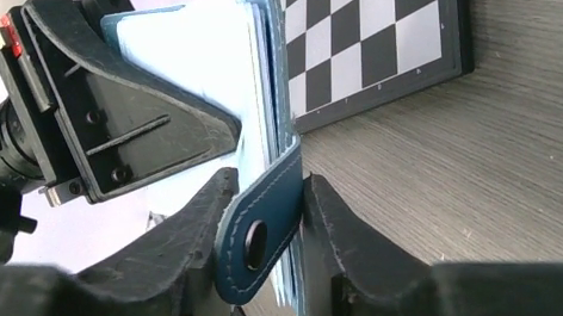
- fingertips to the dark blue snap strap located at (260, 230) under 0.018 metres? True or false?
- False.
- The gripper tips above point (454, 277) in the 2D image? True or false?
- True.
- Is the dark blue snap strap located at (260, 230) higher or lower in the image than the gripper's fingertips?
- Lower.
